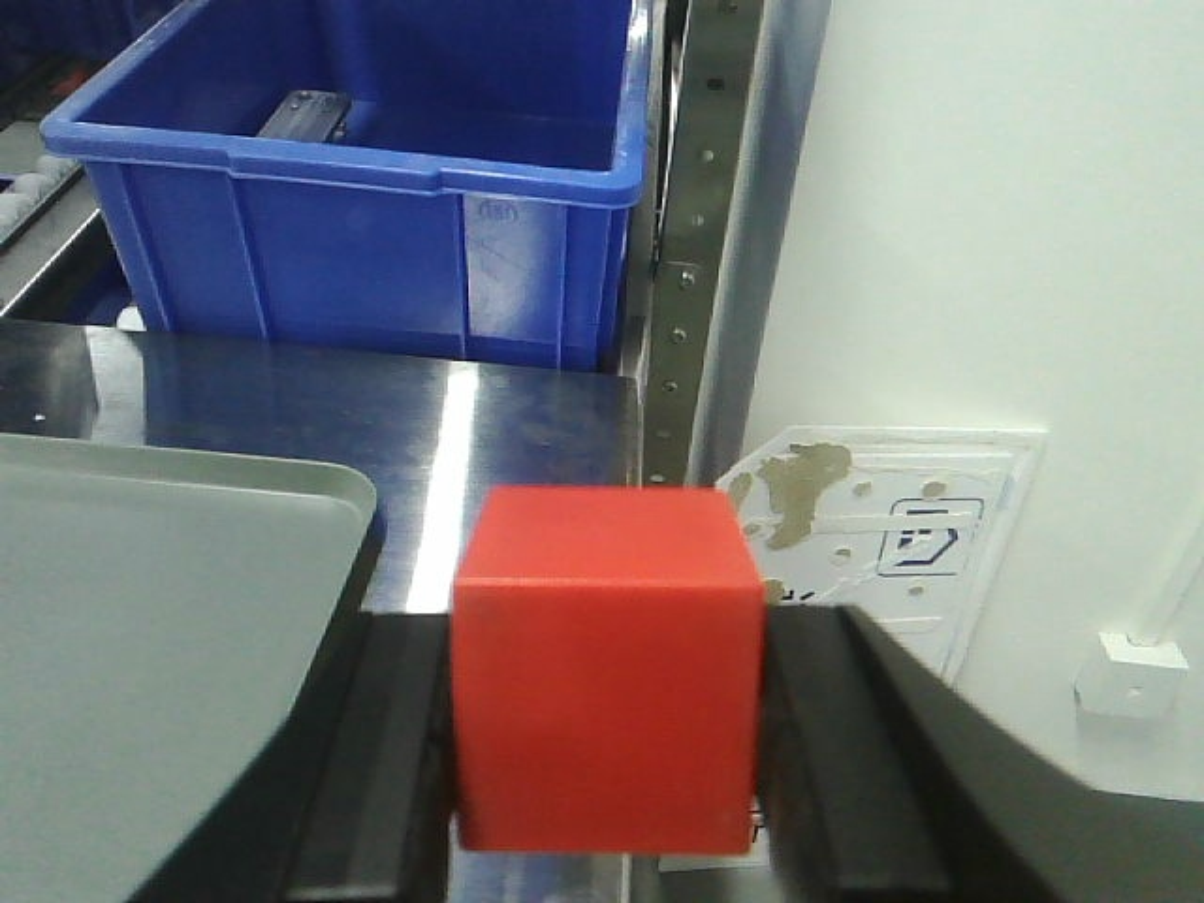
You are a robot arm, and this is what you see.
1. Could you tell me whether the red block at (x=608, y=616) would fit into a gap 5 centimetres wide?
yes
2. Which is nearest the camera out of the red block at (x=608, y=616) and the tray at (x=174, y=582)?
red block
